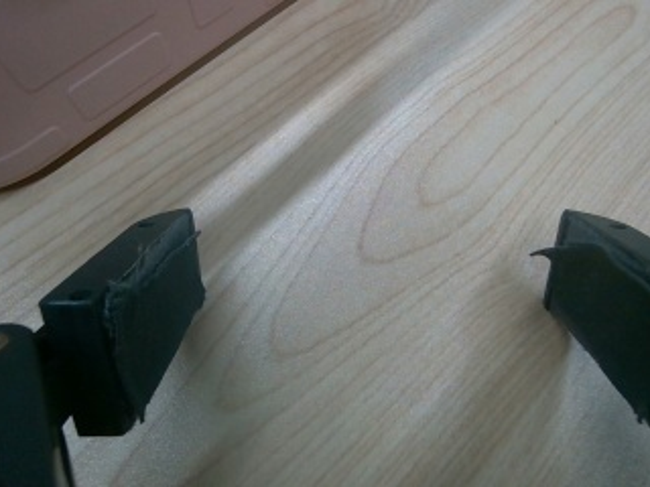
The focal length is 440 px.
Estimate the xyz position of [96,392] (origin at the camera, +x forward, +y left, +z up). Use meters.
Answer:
(0.063, 0.032, -0.021)

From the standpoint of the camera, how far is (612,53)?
0.429ft

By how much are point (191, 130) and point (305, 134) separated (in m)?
0.031

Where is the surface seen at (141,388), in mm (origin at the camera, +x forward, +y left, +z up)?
(67, 28, -22)

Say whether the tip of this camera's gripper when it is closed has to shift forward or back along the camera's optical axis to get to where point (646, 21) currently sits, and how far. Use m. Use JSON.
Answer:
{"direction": "forward", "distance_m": 0.025}

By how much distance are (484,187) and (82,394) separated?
0.097m

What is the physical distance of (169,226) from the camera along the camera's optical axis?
0.082 meters

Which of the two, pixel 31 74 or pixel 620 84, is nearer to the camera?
pixel 31 74

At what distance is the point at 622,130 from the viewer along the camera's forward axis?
0.118 metres

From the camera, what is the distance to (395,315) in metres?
0.099

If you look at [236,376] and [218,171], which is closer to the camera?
[236,376]

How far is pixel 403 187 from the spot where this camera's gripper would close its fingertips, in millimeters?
17

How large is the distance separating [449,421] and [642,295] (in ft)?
0.145

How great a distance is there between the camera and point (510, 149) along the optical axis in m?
0.117

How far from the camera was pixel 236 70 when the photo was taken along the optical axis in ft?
0.429

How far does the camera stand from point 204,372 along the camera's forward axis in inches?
3.74

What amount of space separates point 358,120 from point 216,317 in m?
0.065

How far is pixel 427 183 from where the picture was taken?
0.113m

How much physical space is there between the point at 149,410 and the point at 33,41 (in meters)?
0.079

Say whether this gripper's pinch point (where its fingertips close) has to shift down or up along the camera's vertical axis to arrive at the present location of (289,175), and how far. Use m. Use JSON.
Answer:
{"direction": "up", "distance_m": 0.020}

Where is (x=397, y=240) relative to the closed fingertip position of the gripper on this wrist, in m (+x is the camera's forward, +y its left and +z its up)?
(-0.005, -0.003, 0.003)

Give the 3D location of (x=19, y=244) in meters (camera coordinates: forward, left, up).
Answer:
(0.109, 0.074, 0.000)

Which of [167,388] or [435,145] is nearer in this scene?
[167,388]

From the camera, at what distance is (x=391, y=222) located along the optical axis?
10.9 cm

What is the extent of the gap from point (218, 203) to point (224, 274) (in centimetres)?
1.9
